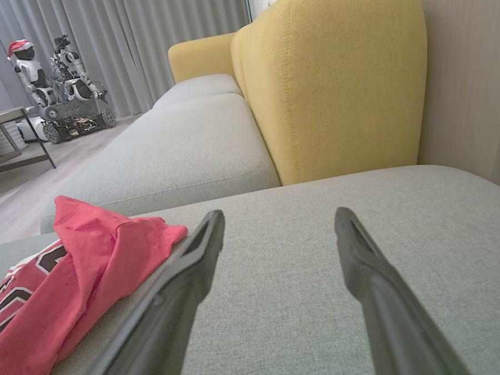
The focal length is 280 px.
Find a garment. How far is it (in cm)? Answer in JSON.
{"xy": [13, 328], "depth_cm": 20.5}
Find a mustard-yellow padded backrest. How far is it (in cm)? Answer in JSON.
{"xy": [331, 57], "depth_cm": 48.3}
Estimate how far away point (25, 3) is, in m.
2.82
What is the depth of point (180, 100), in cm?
157.6
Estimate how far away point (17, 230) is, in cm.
127.7
